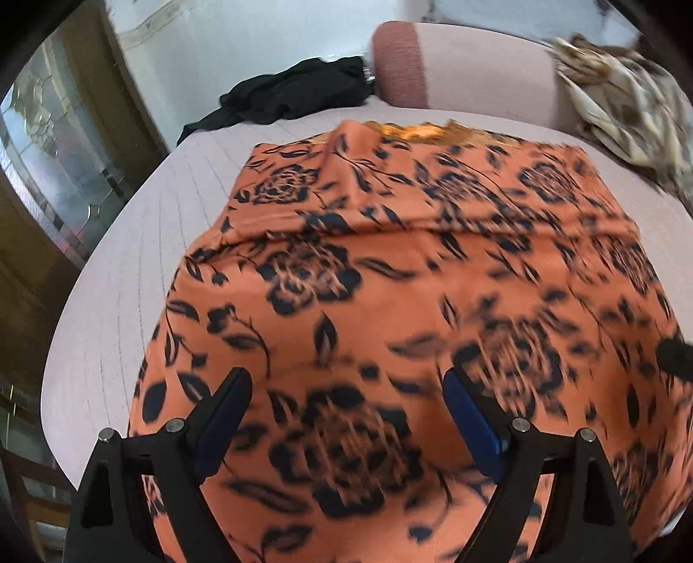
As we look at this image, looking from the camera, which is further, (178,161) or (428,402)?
(178,161)

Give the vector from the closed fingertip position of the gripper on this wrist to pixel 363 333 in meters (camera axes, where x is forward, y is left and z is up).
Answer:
(0.016, -0.010, 0.015)

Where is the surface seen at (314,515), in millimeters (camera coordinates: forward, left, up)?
(93, 14, -102)

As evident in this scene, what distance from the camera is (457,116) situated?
1.195ft

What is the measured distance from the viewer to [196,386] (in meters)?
0.134

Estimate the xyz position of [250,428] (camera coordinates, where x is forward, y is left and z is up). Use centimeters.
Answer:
(12.0, 4.9, -6.8)

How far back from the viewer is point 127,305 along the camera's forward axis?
206 millimetres

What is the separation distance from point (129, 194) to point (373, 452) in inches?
38.95

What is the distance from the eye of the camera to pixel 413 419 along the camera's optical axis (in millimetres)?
116

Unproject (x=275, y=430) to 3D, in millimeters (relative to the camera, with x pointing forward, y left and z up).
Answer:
(119, 35, -67)

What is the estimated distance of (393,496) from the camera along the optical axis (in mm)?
95

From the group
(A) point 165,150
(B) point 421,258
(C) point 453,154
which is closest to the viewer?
(B) point 421,258

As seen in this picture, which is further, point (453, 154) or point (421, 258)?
point (453, 154)

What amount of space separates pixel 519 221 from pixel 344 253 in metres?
0.140

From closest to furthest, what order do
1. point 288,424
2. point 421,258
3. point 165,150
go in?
point 288,424
point 421,258
point 165,150

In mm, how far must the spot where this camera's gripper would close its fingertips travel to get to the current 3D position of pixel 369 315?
36

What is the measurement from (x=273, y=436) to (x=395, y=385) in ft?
0.221

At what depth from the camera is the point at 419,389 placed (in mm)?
124

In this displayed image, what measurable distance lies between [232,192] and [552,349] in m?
0.304

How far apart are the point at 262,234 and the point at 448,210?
0.138 meters

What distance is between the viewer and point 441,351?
0.441 feet

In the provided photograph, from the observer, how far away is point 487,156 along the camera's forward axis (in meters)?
0.220

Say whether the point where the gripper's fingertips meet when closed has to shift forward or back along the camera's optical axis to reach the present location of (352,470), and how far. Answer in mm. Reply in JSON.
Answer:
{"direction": "back", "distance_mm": 26}

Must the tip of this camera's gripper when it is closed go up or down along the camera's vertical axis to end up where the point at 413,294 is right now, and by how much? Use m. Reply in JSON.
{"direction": "up", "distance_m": 0.037}

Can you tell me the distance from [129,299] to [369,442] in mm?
266

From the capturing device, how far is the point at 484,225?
0.566ft

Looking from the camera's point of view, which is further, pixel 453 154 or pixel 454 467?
pixel 453 154
